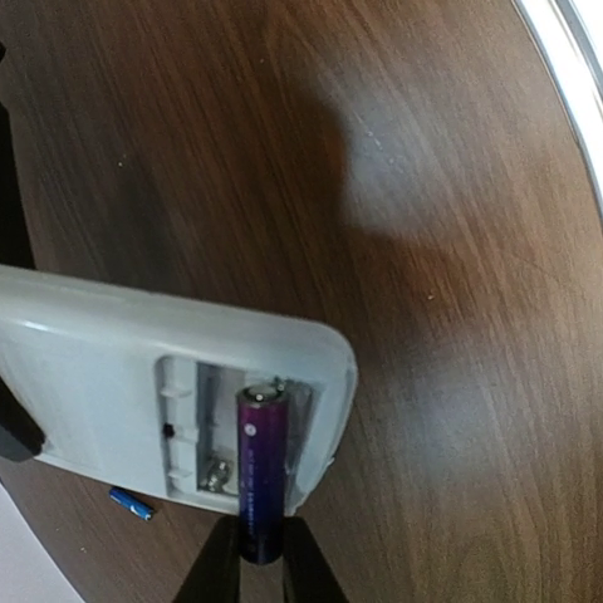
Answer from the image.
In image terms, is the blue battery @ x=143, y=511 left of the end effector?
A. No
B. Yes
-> B
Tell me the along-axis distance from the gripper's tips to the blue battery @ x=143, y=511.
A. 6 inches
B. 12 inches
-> A
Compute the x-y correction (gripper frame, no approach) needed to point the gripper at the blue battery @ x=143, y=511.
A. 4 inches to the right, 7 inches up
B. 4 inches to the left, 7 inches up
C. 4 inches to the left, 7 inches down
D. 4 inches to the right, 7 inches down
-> C
